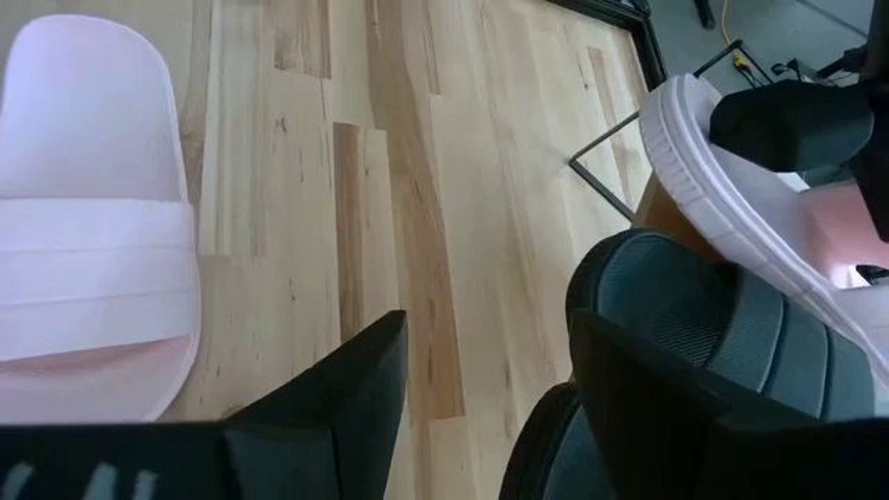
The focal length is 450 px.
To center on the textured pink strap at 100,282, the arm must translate left.
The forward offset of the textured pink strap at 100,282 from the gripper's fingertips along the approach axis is 9.5 cm.
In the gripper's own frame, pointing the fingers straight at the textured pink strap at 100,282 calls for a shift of 17.7 cm left and 3.2 cm down.
